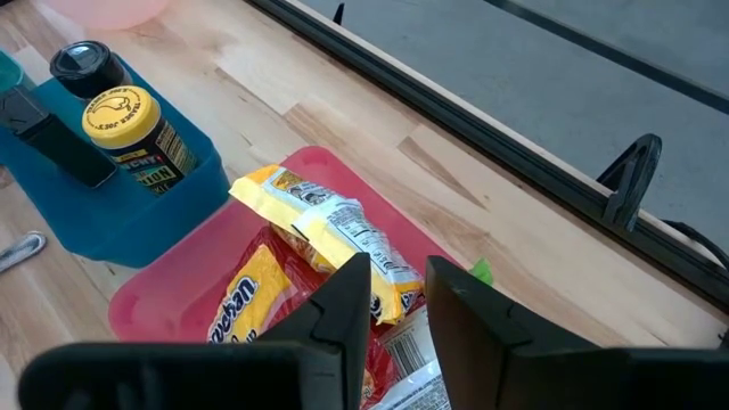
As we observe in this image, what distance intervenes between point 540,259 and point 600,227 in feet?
0.209

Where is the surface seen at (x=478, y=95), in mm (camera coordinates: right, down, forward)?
(465, -464, 1519)

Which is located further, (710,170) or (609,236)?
(710,170)

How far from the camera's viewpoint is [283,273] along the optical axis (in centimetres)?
21.1

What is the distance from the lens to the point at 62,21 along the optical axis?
477mm

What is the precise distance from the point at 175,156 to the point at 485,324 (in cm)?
29.2

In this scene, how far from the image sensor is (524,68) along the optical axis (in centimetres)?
158.6

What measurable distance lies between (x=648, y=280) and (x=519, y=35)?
1692 mm

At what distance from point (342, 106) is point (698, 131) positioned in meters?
1.654

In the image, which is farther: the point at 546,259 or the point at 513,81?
the point at 513,81

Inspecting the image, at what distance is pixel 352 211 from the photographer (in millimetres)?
205

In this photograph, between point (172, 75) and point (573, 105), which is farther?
point (573, 105)

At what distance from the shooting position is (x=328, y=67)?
41.9 centimetres

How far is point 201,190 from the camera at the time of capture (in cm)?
30.4

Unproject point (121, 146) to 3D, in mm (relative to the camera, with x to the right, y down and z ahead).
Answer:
(-169, -43, 254)

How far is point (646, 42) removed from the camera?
1.639 metres

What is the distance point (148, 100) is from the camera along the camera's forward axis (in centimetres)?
25.7
